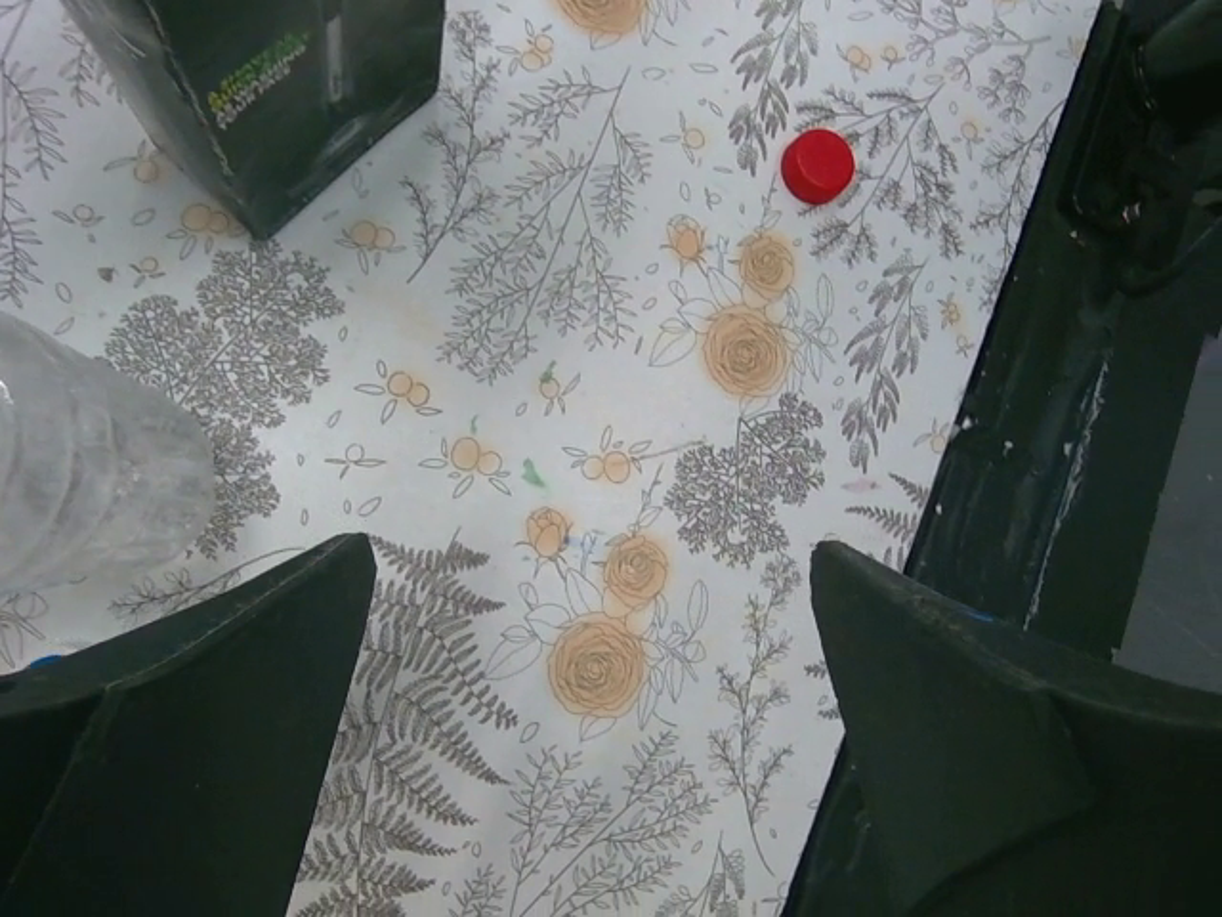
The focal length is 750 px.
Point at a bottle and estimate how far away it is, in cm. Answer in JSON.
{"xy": [107, 486], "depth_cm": 16.9}
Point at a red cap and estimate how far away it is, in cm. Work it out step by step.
Position in the image: (816, 163)
Opposite edges: (791, 192), (843, 141)
Span in the image = sqrt((843 - 791)^2 + (192 - 141)^2) = 73 px
True span ≈ 3.3 cm
Distance = focal length * true span / span in the image = 750 * 3.3 / 73 = 33.9 cm
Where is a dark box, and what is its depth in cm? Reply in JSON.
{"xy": [264, 96], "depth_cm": 21.1}
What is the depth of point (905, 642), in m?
0.11
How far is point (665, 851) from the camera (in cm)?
29.7
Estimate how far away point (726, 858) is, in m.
0.30
